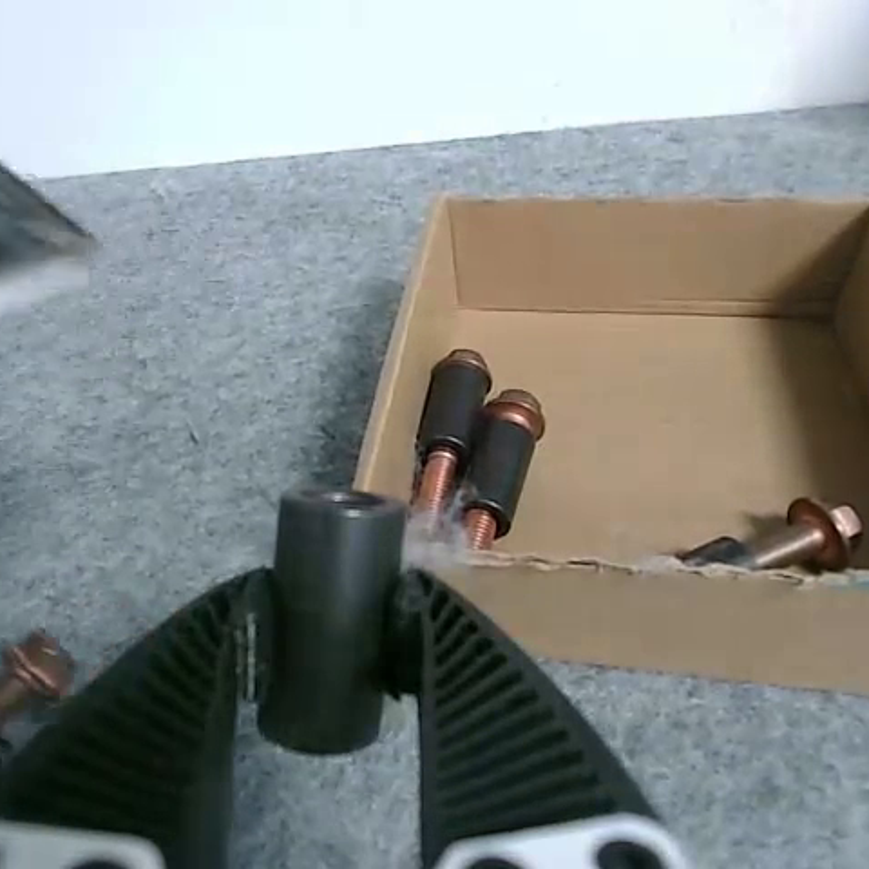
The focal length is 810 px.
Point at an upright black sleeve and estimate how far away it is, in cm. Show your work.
Location: (330, 636)
Edge pixels: (312, 754), (343, 492)
Size in pixels = sqrt((343 - 312)^2 + (754 - 492)^2) = 264 px
True size ≈ 3.8 cm
Distance from the camera = focal length * true size / size in pixels = 810 * 3.8 / 264 = 11.7 cm
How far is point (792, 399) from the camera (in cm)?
27.0
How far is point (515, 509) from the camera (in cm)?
23.8
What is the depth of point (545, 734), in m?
0.09
